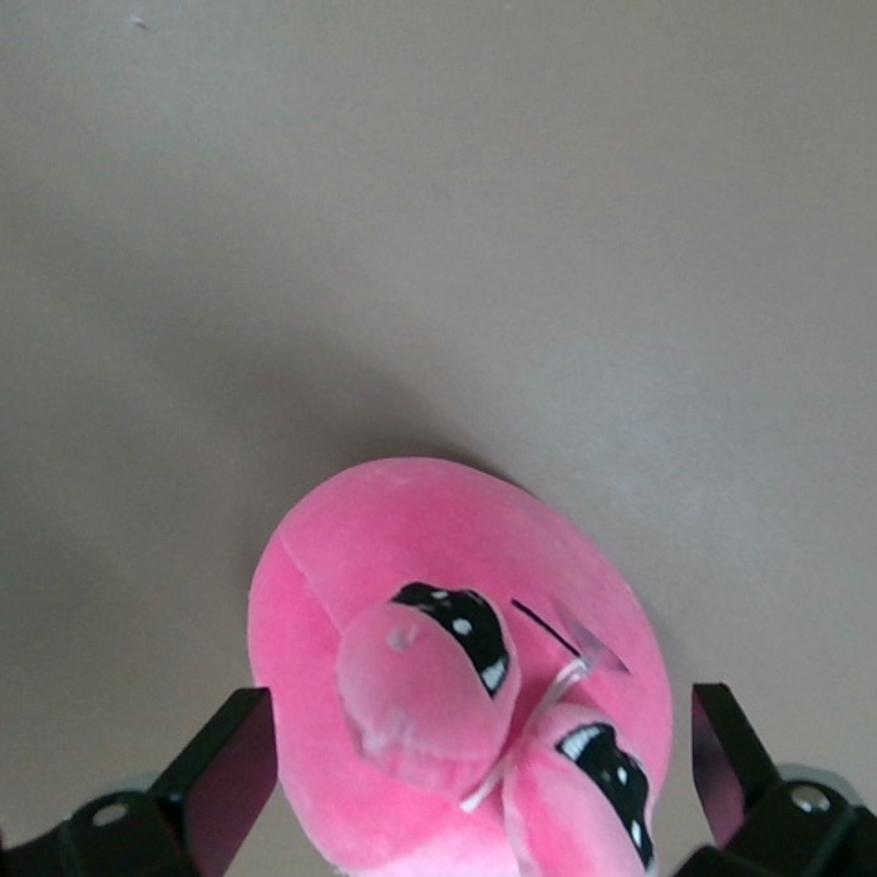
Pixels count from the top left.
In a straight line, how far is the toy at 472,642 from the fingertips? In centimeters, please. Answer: 2 centimeters
